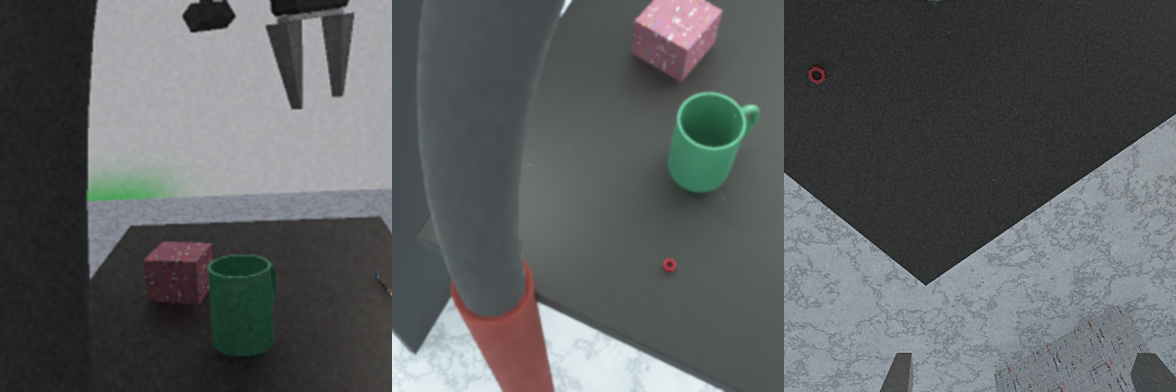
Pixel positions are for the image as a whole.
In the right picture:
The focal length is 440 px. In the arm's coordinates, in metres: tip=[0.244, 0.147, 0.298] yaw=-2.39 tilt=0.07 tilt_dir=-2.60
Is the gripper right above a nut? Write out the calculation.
Nut: pixel (815, 79)
Spot straight below the gripper: (949, 72)
Error right in the image ≈ -0.111 m
Error up in the image ≈ -0.002 m
Image right, in the arm's axes = (cos(yaw), sin(yaw)) = (cos(-2.39), sin(-2.39)) = (-0.731, -0.683)
Image up, in the arm's axes = (-sin(yaw), cos(yaw)) = (0.683, -0.731)
Move = error right * image right + error up * image up = -0.111 * (-0.731, -0.683) + (-0.002) * (0.683, -0.731) = (0.080, 0.077) m
Goal = tip + move = (0.244, 0.147) + (0.080, 0.077) = (0.324, 0.224) m
Length of the move = sqrt(0.080^2 + 0.077^2) = 0.111 m
Lined up (within 0.02 m)? 0.111 >= 0.02, so no
